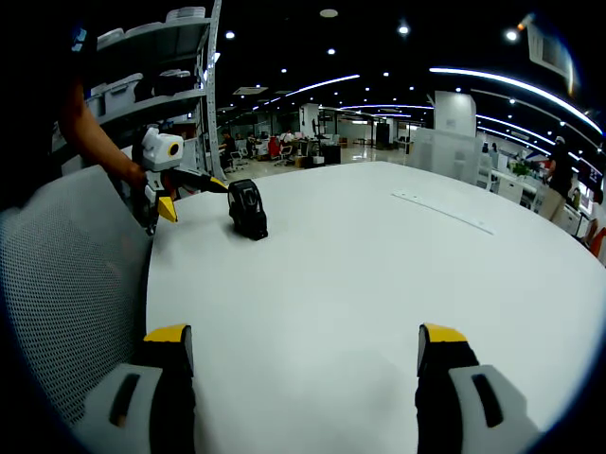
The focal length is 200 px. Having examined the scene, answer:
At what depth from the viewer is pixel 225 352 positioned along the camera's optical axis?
0.476 ft

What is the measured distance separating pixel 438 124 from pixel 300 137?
381.1 cm

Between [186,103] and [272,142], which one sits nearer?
[186,103]

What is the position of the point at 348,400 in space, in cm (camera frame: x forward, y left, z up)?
(10.8, -3.1, -12.4)

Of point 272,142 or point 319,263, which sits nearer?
point 319,263

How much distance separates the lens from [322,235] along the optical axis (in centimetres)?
32.4

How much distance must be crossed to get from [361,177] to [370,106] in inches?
241.50

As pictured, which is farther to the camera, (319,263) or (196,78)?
(196,78)

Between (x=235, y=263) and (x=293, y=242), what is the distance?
3.70 inches

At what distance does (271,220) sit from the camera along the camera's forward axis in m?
0.382

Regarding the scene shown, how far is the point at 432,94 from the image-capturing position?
3.661 metres

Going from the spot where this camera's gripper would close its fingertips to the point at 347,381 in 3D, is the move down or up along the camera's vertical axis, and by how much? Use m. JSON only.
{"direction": "down", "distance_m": 0.053}

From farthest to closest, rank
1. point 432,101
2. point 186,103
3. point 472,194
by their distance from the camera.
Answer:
point 432,101, point 186,103, point 472,194

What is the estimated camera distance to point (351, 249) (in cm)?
28.7

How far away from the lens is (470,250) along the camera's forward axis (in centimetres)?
26.5

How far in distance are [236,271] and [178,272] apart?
0.305 feet

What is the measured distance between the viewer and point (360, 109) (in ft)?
17.281

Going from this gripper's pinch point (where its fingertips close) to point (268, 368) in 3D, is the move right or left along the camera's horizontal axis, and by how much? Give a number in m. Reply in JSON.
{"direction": "left", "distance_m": 0.036}

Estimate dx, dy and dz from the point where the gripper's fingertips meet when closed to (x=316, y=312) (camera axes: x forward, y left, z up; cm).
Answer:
(6.3, -0.6, -1.7)

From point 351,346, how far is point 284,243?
0.191 m

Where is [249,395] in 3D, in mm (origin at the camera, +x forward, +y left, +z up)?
(111, 44, -124)

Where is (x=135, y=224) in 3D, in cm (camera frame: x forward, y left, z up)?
(29.3, 34.4, 1.8)

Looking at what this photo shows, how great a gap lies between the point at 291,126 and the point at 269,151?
1477 mm

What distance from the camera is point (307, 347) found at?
0.504 ft

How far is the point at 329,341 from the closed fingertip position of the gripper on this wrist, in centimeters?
5.0

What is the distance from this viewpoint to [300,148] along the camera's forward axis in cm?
462.8

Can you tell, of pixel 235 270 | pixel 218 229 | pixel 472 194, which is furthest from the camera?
pixel 472 194
